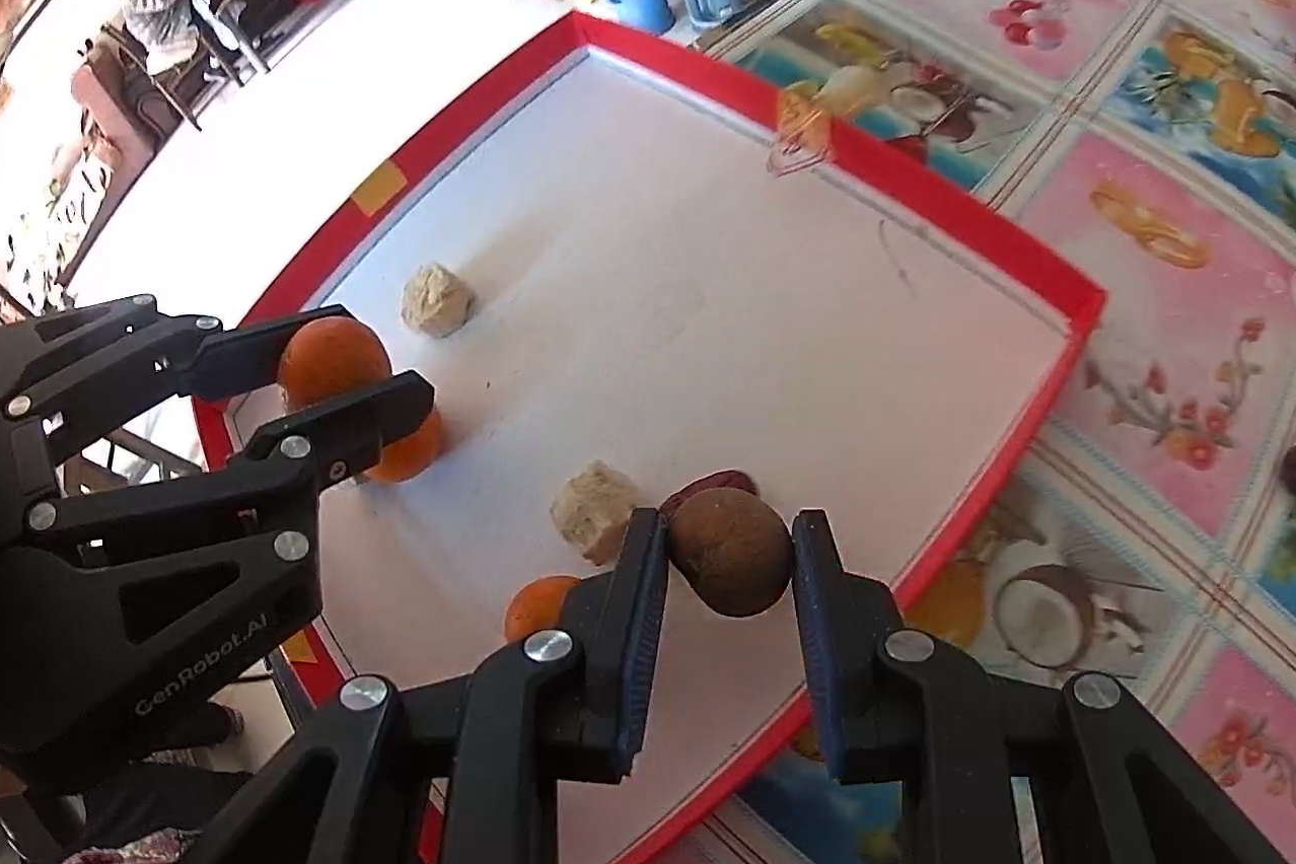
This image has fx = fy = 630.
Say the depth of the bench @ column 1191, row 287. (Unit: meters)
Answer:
0.185 meters
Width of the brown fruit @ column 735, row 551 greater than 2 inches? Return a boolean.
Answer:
false
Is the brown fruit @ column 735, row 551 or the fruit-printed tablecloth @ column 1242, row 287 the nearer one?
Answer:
the brown fruit
